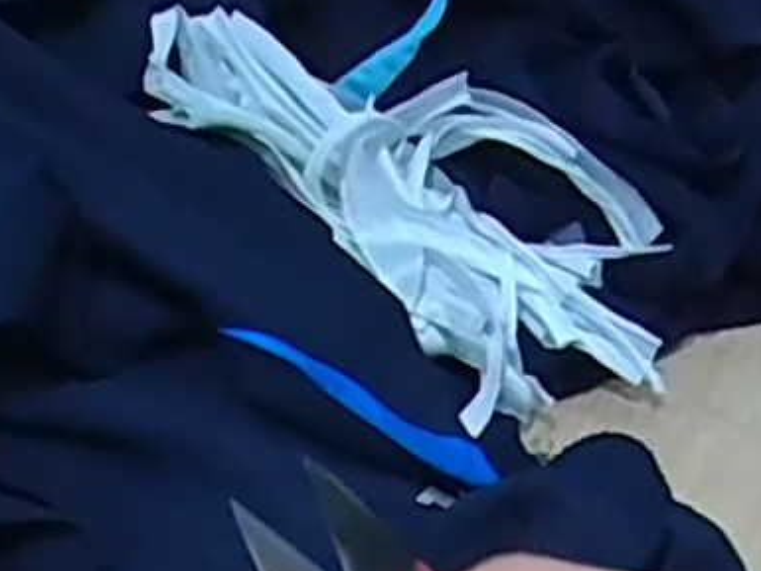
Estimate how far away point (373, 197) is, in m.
0.54
